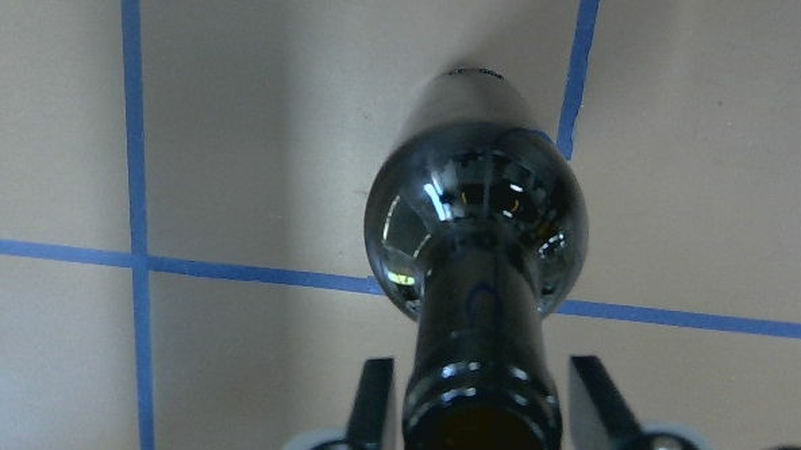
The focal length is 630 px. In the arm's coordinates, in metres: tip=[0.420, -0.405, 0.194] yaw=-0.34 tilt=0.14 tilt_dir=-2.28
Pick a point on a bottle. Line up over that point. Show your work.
Bottle: at (476, 223)
Going straight down, the gripper lands at: (474, 180)
Gap right in the image: about -0.001 m
Gap up in the image: about 0.035 m (measured parallel to the ground, though from here the point appears below the landing spot)
Image right, in the arm's axes = (cos(yaw), sin(yaw)) = (cos(-0.34), sin(-0.34)) = (0.943, -0.333)
Image up, in the arm's axes = (-sin(yaw), cos(yaw)) = (0.333, 0.943)
Move = gap right * image right + gap up * image up = -0.001 * (0.943, -0.333) + 0.035 * (0.333, 0.943) = (0.011, 0.033) m
Target = tip + move = (0.420, -0.405) + (0.011, 0.033) = (0.431, -0.372) m
Distance to move = sqrt(0.011^2 + 0.033^2) = 0.035 m
Lined up before moving (within 0.02 m)? 0.035 >= 0.02, so no
